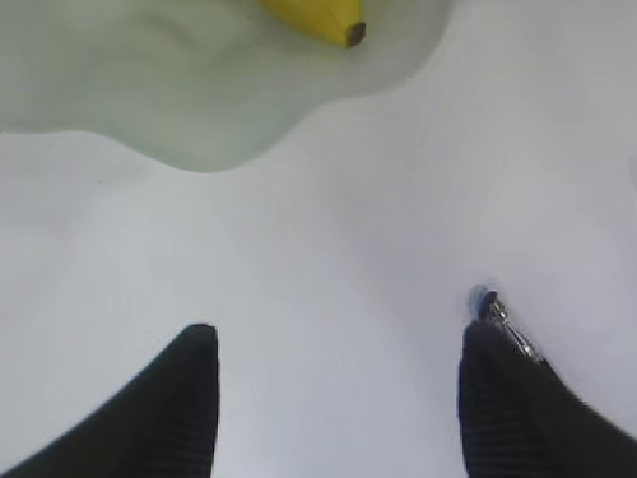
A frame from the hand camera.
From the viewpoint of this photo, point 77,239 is 10.1 inches away.
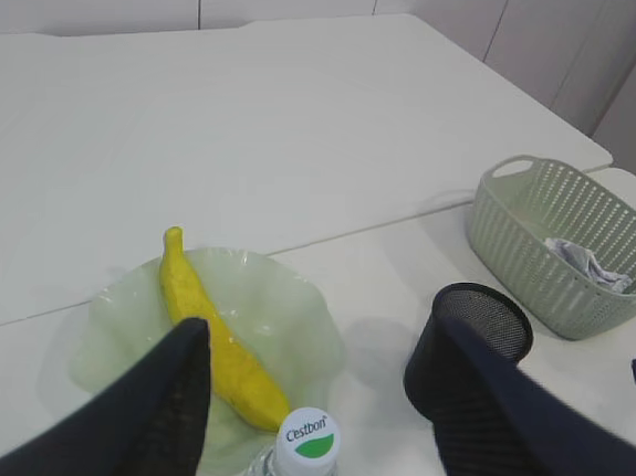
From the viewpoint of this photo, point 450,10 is 50.5 inches away.
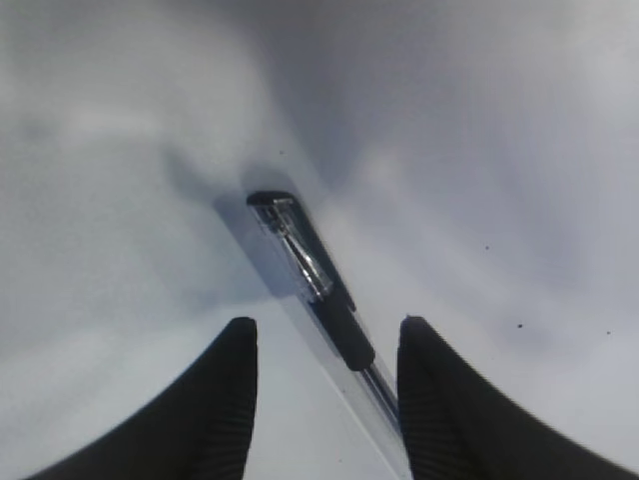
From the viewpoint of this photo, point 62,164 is 5.0 inches away.
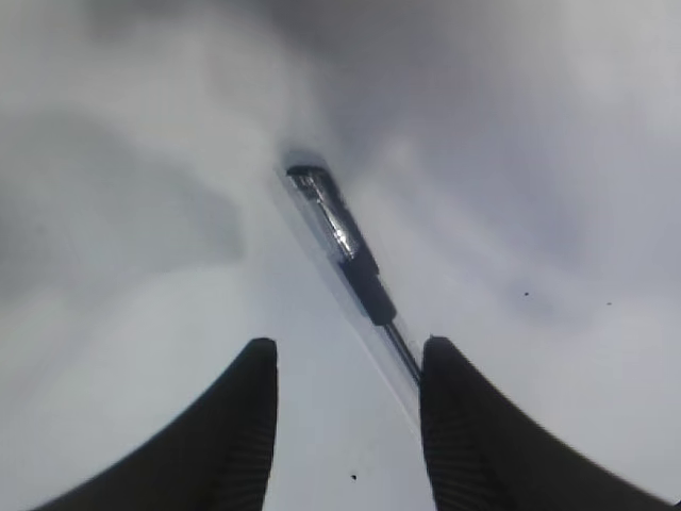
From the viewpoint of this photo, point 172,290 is 7.1 inches away.
